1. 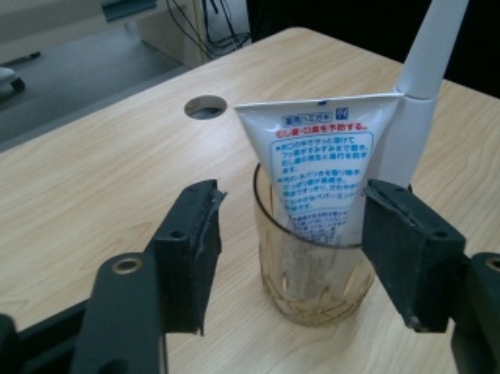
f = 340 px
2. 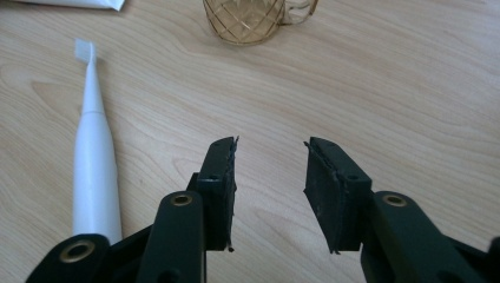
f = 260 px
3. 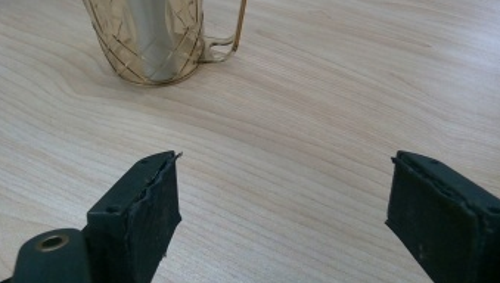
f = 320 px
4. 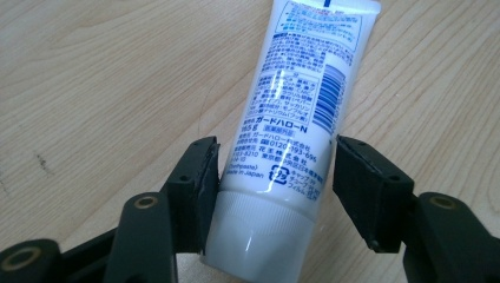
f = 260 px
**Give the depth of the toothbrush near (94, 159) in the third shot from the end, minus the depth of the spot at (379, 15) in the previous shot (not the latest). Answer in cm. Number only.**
-14.2

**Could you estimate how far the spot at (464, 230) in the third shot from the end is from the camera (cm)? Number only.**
15.5

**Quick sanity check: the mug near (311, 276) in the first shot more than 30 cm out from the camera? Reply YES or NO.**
NO

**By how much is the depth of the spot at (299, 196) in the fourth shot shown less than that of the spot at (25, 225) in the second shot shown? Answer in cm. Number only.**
7.8

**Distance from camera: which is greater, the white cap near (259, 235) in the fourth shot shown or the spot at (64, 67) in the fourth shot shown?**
spot at (64, 67) in the fourth shot shown

